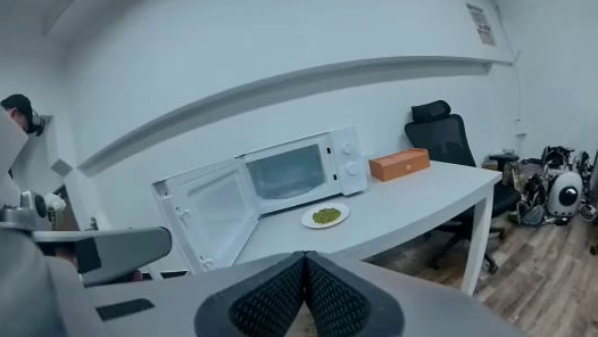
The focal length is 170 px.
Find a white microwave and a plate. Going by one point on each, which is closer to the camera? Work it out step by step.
White microwave: pixel (212, 206), depth ~ 37.2 cm
Plate: pixel (308, 222), depth ~ 50.9 cm
Compare the depths: 37.2 < 50.9
Closer to the camera: white microwave
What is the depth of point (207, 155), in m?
1.25
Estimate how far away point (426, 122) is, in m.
1.22
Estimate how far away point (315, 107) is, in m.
1.28
